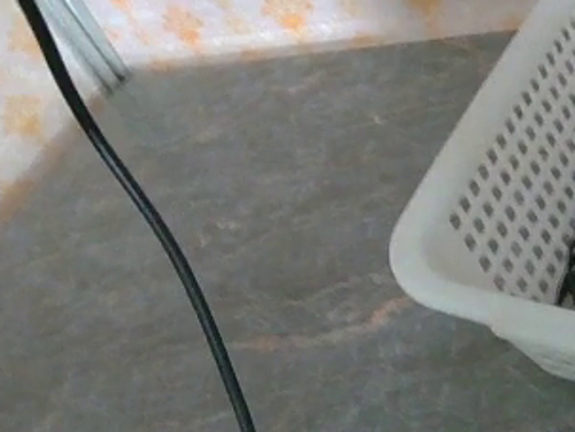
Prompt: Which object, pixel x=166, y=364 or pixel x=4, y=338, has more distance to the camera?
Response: pixel x=4, y=338

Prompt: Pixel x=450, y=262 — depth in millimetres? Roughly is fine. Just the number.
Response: 322

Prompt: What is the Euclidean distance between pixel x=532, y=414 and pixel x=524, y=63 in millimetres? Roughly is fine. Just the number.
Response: 170

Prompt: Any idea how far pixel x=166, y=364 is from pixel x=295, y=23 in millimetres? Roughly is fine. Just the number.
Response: 373

